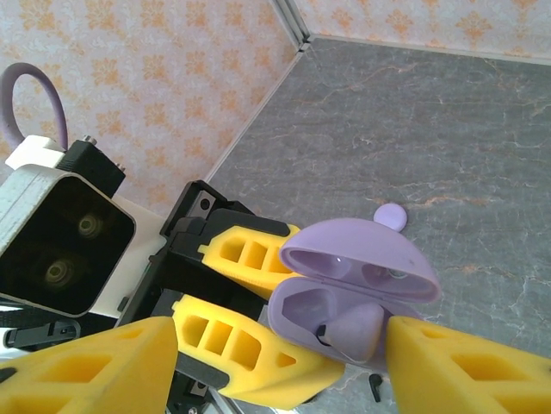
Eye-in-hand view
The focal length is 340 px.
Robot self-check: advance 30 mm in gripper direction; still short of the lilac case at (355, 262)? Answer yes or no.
no

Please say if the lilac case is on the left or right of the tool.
Confirmed: right.

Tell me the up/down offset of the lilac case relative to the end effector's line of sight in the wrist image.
Approximately 14 mm up.

